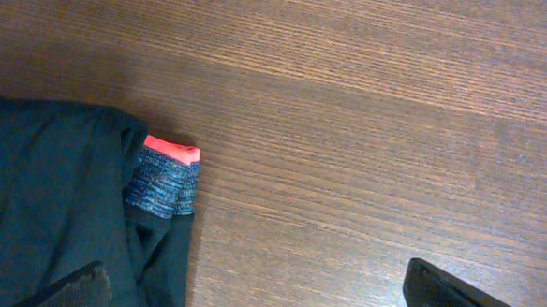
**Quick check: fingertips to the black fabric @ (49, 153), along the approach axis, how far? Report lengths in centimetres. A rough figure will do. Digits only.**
10

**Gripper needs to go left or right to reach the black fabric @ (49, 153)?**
left

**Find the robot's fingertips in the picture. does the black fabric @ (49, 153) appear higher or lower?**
higher

